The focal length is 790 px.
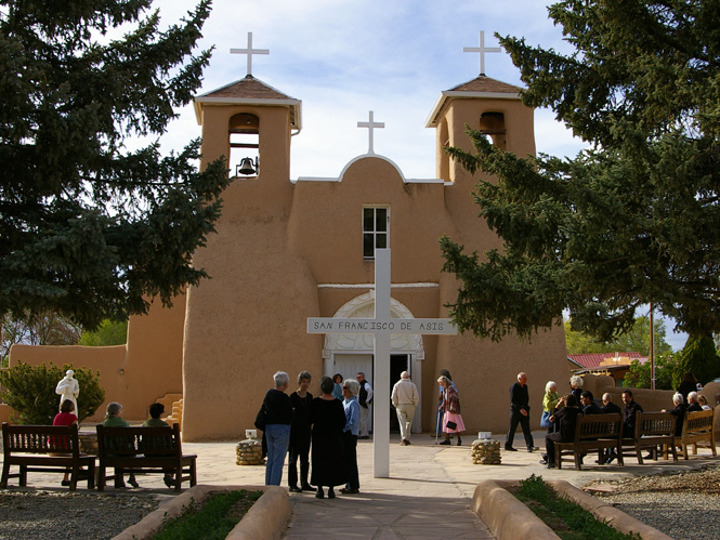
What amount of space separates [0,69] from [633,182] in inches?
280

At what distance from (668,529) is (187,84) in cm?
841

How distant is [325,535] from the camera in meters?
7.47

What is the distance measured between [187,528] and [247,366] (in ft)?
43.2

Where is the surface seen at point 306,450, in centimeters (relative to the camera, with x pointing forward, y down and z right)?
(1036, 238, -70)

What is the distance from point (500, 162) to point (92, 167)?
18.1 feet

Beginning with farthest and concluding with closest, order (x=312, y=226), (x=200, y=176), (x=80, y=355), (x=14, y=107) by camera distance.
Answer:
1. (x=80, y=355)
2. (x=312, y=226)
3. (x=200, y=176)
4. (x=14, y=107)

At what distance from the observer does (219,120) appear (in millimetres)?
20630

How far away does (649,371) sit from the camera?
3995 centimetres

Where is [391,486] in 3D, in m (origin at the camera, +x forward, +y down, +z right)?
(11.10, 3.04, 0.44)

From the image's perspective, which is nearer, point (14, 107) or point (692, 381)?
point (14, 107)

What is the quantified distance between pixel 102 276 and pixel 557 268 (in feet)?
18.8

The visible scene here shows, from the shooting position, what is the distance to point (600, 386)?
2095cm

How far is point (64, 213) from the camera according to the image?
968cm

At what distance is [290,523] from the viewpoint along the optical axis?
26.7ft

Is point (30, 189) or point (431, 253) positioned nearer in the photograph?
point (30, 189)

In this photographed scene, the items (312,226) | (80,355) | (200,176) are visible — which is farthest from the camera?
(80,355)

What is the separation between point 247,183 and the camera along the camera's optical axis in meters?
20.5

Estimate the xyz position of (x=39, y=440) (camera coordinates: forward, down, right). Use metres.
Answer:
(10.43, 2.27, -4.26)

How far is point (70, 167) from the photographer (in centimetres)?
961

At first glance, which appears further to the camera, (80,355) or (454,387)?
(80,355)

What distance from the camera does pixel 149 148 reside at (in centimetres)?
1060

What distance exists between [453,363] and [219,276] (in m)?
6.27
